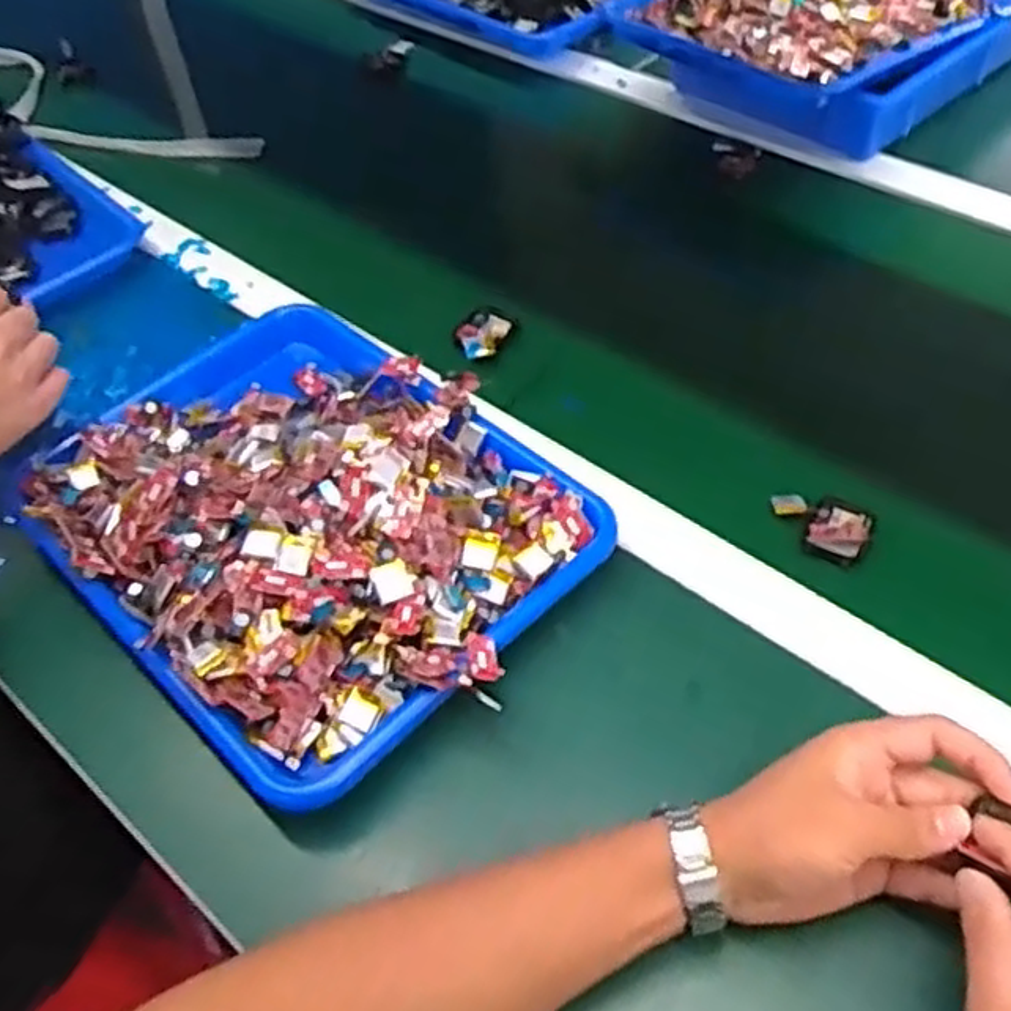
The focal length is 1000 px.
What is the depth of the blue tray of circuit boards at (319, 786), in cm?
61.3
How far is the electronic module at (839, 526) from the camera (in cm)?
60.6
